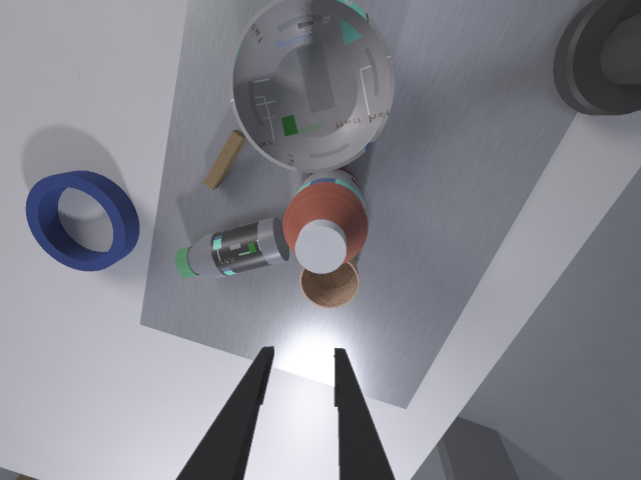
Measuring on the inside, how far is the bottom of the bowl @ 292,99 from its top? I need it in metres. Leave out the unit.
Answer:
0.033
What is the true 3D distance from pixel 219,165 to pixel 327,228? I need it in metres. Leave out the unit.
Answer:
0.160
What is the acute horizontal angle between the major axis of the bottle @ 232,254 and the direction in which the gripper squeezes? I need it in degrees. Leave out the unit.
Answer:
16
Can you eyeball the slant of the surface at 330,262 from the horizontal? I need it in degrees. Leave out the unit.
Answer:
0
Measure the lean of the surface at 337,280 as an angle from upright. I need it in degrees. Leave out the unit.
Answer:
90
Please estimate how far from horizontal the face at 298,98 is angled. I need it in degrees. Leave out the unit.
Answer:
0
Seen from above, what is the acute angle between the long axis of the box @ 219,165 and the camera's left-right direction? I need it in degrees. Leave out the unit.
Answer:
55
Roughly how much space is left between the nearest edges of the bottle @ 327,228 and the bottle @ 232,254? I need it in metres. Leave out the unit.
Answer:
0.024
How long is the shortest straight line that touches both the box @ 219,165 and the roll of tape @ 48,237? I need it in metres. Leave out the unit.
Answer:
0.087
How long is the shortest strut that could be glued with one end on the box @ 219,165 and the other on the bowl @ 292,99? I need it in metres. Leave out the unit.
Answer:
0.013
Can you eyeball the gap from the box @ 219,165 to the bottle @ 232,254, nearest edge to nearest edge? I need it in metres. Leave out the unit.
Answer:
0.039
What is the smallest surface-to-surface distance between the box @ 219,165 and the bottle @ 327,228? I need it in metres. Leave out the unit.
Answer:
0.065
